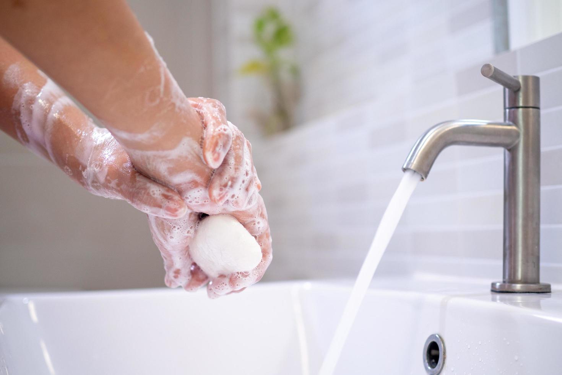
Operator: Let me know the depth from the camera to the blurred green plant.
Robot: 140.1 cm
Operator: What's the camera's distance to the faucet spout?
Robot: 60.4 cm
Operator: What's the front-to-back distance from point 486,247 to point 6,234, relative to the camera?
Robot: 31.3 cm
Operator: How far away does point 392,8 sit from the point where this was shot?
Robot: 105.8 cm
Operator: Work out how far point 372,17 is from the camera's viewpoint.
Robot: 111.6 cm
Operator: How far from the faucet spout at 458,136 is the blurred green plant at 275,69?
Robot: 82.8 cm
